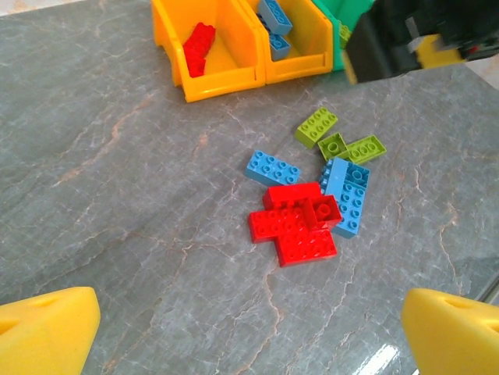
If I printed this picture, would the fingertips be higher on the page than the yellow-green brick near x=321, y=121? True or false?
False.
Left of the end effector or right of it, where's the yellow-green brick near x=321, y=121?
I'm going with right.
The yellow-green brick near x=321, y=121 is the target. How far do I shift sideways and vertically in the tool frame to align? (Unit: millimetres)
Move the gripper 102 millimeters right and 33 millimeters down.
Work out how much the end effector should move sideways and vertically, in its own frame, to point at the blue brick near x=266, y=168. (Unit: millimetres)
The sideways and vertical offset from the gripper's axis to the blue brick near x=266, y=168 is 20 millimeters right and 73 millimeters down.
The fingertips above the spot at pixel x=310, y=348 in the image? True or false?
True.
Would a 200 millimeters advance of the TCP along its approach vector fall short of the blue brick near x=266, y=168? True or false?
true
